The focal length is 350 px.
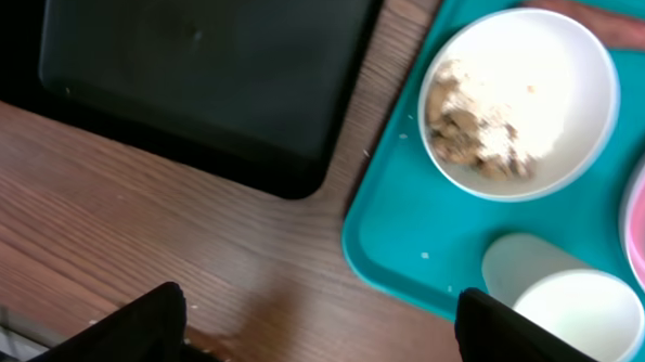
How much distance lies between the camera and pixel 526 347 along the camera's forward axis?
0.065 meters

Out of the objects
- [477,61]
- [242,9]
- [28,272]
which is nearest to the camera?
[477,61]

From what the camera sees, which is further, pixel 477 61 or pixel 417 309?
pixel 417 309

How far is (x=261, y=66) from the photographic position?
276 mm

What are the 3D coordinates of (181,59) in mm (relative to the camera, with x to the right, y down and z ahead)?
(-113, -98, 281)

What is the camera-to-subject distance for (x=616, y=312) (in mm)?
210

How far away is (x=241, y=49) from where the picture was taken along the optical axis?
275mm

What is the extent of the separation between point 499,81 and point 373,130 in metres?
0.096

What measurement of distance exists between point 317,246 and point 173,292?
225mm

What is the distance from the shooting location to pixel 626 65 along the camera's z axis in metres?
0.252

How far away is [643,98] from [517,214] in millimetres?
120

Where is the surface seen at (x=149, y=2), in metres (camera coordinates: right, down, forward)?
(-0.136, -0.140, 0.273)

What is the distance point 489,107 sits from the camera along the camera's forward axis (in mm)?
245

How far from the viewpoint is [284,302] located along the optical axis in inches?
12.84

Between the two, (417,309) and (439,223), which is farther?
(417,309)

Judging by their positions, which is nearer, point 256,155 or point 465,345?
point 465,345

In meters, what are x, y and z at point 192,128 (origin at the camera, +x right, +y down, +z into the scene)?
(-0.109, -0.044, 0.293)

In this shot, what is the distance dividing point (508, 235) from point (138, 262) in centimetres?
33.0

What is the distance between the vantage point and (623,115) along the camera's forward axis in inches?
10.21

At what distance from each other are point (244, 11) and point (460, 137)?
18.6 centimetres

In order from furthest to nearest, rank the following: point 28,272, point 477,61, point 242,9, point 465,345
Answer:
point 28,272 → point 242,9 → point 477,61 → point 465,345

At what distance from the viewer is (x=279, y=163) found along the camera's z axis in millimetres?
293

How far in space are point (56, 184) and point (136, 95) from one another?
0.118 metres
